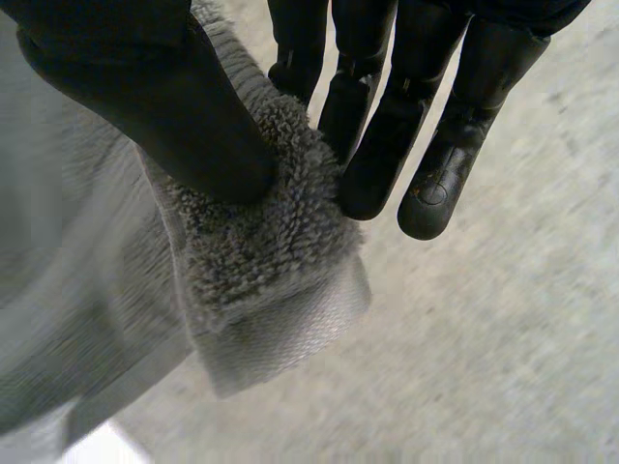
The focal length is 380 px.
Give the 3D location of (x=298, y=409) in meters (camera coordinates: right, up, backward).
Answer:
(-0.012, -0.273, -0.574)

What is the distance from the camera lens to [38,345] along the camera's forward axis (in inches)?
21.86

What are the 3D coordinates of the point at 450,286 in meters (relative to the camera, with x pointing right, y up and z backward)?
(0.220, -0.088, -0.579)

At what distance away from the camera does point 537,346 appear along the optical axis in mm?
580

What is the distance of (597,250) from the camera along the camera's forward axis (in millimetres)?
583

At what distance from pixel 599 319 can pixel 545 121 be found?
31.7 centimetres

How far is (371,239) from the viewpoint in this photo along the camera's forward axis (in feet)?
1.905

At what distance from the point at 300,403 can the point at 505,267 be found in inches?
14.77

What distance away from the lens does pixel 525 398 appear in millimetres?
579

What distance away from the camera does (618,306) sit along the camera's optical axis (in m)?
0.583

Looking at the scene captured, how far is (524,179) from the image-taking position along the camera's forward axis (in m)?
0.584

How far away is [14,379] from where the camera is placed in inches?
19.64

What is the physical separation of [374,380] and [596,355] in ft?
1.132

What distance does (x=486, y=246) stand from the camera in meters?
0.581

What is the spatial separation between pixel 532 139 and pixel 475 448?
48.3cm

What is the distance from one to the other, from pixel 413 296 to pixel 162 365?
1.286 feet

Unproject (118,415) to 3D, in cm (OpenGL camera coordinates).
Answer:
(-28.2, -28.1, -56.8)

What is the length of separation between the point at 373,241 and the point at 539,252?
256 millimetres
